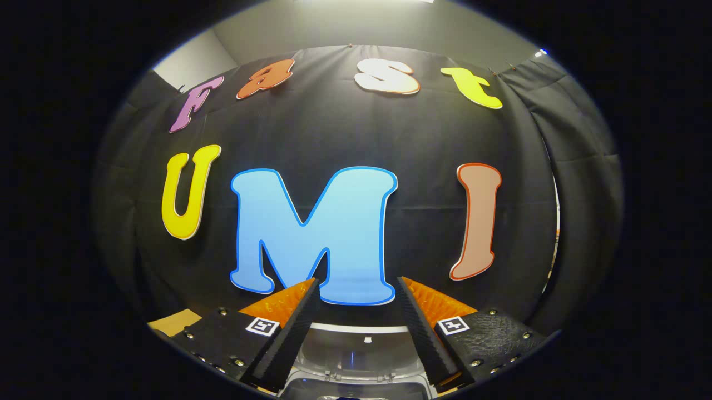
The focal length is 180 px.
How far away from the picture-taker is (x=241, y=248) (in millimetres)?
303

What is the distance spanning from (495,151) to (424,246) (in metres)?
0.339

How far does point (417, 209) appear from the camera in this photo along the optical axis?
313 mm

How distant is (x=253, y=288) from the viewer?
0.294 m

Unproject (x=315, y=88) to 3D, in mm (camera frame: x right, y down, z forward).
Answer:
(-109, -343, 354)

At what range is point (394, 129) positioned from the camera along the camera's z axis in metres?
0.334

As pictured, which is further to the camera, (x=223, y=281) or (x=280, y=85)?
(x=280, y=85)

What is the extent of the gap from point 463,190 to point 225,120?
0.644 meters

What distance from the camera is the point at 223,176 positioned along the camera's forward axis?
321 mm

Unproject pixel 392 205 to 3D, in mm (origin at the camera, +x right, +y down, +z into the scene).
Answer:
(63, 0, 312)

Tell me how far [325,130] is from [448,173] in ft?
0.892

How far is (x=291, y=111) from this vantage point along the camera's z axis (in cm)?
34.3

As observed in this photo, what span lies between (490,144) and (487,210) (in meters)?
0.200

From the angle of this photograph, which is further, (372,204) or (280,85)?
(280,85)

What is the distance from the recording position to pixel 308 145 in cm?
33.0

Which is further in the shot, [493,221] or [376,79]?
[376,79]

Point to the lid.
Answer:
[361,347]

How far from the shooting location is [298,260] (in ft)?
0.976
